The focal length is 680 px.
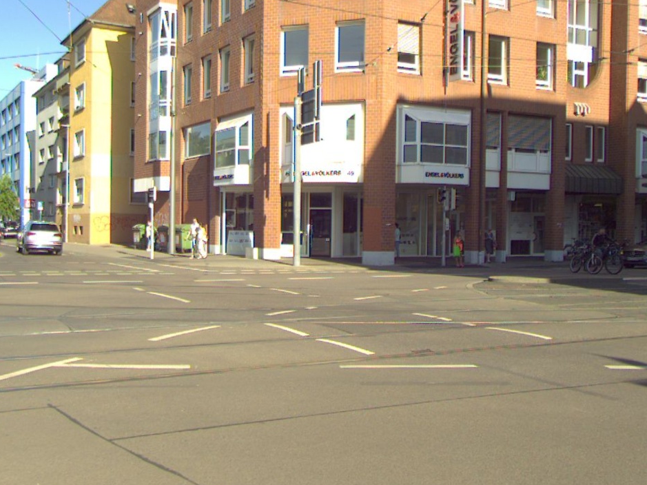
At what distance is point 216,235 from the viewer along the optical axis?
3315cm

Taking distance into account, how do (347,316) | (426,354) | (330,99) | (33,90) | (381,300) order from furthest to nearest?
(33,90)
(330,99)
(381,300)
(347,316)
(426,354)

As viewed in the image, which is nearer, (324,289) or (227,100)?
(324,289)

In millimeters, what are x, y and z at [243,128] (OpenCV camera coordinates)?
(-3628, -4928, 30278)

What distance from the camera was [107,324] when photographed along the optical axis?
9.19 m

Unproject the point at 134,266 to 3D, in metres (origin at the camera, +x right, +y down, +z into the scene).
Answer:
(-5.85, 0.74, 20.49)

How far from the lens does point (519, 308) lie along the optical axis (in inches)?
474

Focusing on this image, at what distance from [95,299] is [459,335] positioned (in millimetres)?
6560

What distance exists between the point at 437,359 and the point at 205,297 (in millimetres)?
5969

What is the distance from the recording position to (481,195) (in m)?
37.4

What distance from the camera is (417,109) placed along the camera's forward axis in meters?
29.0

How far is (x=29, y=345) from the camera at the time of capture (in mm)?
7631

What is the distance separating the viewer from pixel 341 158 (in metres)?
28.3

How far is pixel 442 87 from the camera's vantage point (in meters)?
30.1

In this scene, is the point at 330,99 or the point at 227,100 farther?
the point at 227,100

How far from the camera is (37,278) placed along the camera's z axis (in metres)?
15.2

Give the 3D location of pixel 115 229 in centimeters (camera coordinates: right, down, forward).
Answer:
(-1478, -90, 4658)

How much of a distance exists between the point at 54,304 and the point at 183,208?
25.3m

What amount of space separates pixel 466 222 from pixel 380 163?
525 centimetres

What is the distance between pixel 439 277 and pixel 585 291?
3821mm

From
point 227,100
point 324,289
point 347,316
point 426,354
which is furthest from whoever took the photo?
point 227,100

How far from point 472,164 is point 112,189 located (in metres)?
26.3

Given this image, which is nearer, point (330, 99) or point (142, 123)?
point (330, 99)
